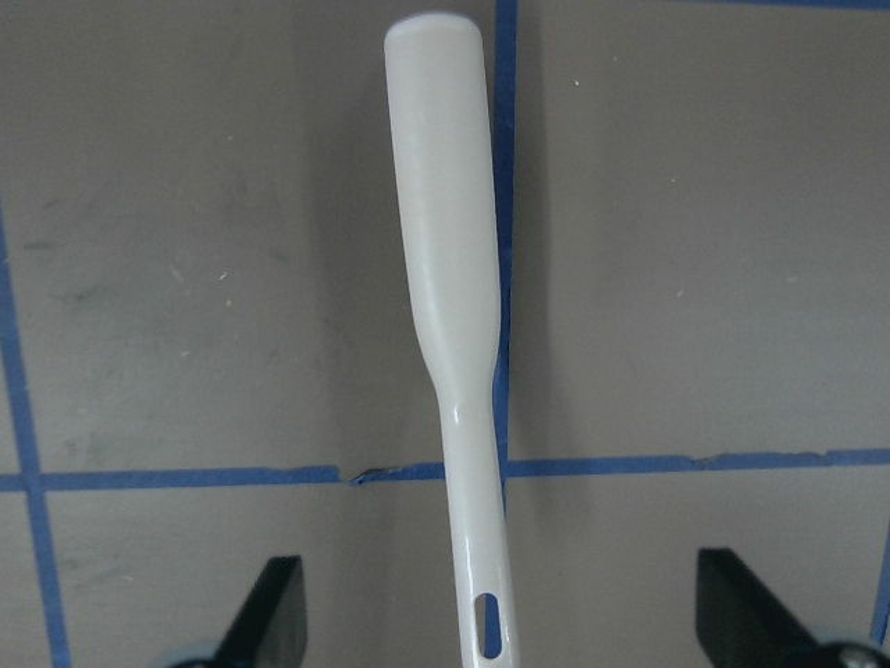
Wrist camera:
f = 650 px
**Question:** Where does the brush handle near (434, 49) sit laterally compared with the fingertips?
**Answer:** left: 2 cm

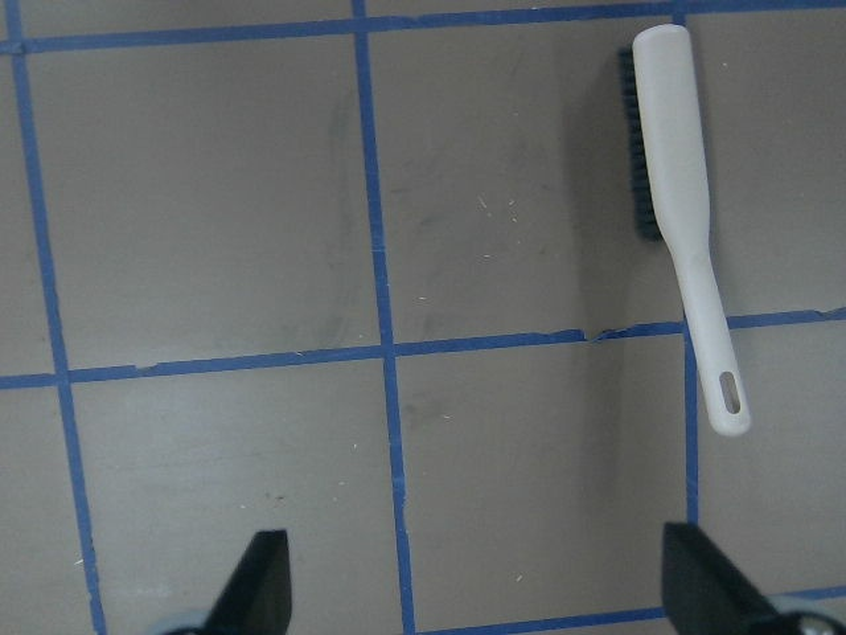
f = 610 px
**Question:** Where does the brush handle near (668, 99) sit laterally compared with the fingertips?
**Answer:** right: 15 cm

